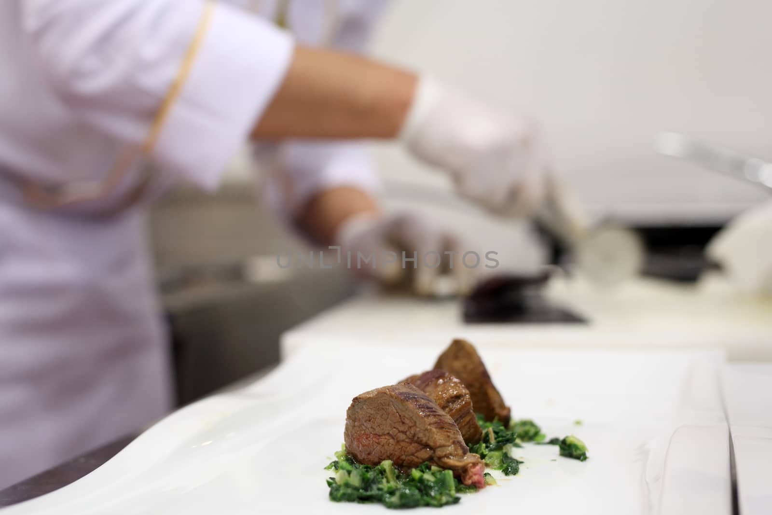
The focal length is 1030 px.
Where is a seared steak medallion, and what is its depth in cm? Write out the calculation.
Position in the image: (408, 433)
Opposite edges: (348, 409), (484, 464)
Apparent size = √((484 − 348)² + (464 − 409)²) = 147 px
True size ≈ 6.9 cm
Depth = focal length × true size ÷ apparent size = 1030 × 6.9 ÷ 147 = 48.3 cm
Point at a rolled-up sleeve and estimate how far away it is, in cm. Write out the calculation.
Position in the image: (323, 171)
Opposite edges: (272, 202), (371, 160)
Apparent size = √((371 − 272)² + (202 − 160)²) = 108 px
True size ≈ 11.0 cm
Depth = focal length × true size ÷ apparent size = 1030 × 11.0 ÷ 108 = 104.9 cm
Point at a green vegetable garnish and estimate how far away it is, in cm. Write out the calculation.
Position in the image: (393, 484)
Opposite edges: (328, 480), (492, 478)
Apparent size = √((492 − 328)² + (480 − 478)²) = 164 px
True size ≈ 7.5 cm
Depth = focal length × true size ÷ apparent size = 1030 × 7.5 ÷ 164 = 47.1 cm
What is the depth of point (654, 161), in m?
1.38
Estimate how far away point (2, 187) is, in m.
0.76
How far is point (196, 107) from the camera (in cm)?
69.7
